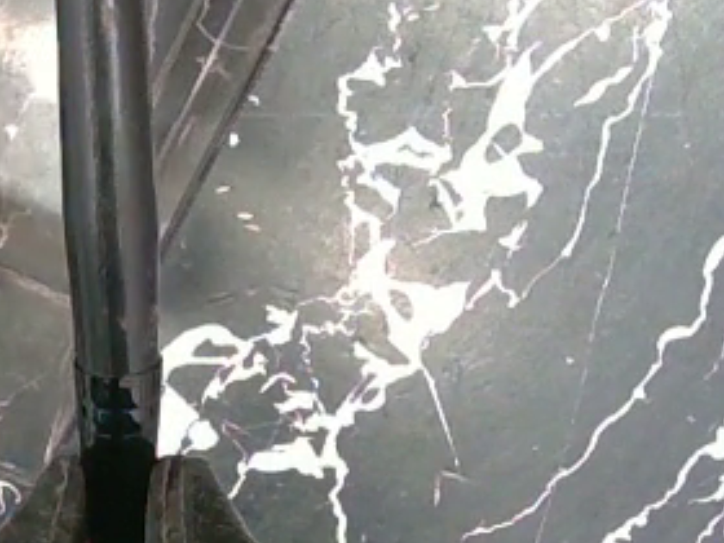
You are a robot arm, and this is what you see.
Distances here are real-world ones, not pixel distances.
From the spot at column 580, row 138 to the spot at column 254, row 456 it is 10.7 centimeters.
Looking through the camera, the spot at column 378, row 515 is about 26.9 centimeters away.
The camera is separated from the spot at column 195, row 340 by 24.0 centimeters.
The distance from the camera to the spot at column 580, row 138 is 23.2 centimeters.
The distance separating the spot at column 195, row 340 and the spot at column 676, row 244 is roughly 11.2 centimeters.
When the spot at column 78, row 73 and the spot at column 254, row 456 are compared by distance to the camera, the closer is the spot at column 78, row 73.
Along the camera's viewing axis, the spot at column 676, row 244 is 24.6 centimeters out.
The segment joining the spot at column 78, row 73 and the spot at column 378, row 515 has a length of 17.8 centimeters.
